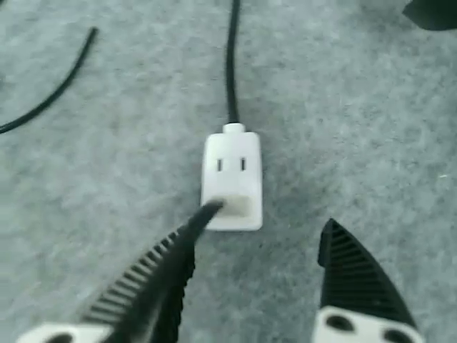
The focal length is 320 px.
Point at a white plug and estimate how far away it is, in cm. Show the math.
Pixel: (232, 160)
Edge pixels: (232, 123), (232, 230)
Size in the image = 230 - 123 = 107 px
Physical size ≈ 5.8 cm
Depth = focal length · physical size / size in the image = 320 · 5.8 / 107 = 17.3 cm
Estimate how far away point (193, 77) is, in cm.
20.3
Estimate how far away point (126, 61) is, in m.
0.212
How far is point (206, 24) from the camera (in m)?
0.213
